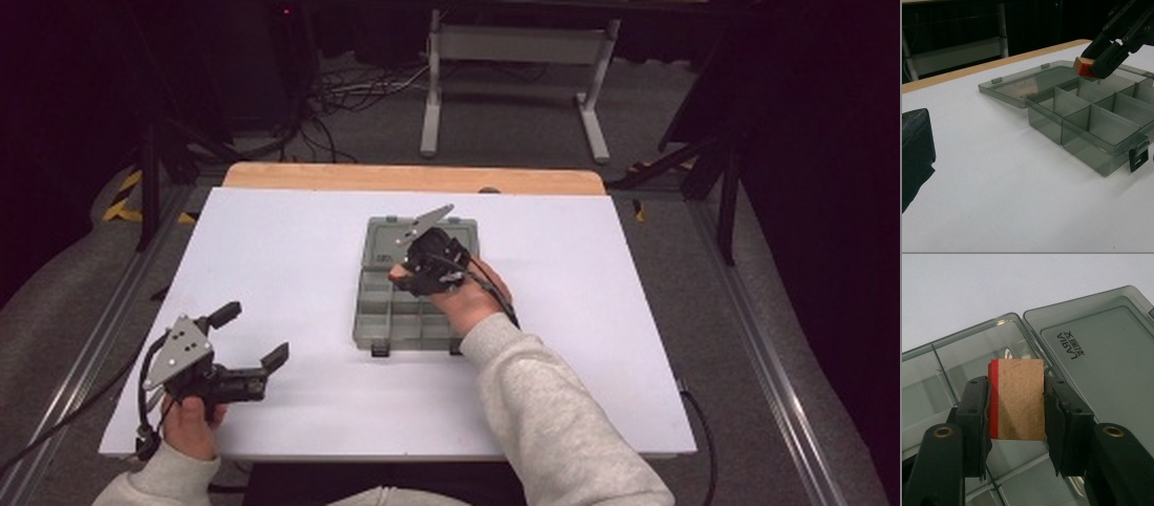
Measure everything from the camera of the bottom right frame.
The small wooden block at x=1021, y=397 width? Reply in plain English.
The breadth of the small wooden block at x=1021, y=397 is about 2 centimeters.
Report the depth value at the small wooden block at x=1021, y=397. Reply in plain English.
In camera coordinates, the small wooden block at x=1021, y=397 has a depth of 8 centimeters.
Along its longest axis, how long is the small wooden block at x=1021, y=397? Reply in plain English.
The longest measurement of the small wooden block at x=1021, y=397 is around 3 centimeters.
